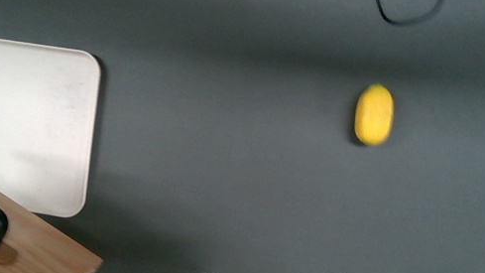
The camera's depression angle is 88 degrees.
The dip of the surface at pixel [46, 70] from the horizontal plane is 1 degree.
